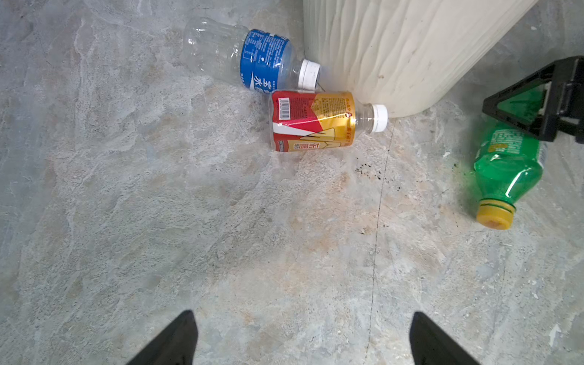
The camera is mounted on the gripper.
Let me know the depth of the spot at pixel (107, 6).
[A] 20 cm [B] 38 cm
[B] 38 cm
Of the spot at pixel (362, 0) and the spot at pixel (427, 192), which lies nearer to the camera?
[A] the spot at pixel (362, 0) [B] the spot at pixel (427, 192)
[A] the spot at pixel (362, 0)
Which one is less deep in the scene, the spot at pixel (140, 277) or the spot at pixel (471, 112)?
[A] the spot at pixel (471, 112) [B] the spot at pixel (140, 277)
[B] the spot at pixel (140, 277)
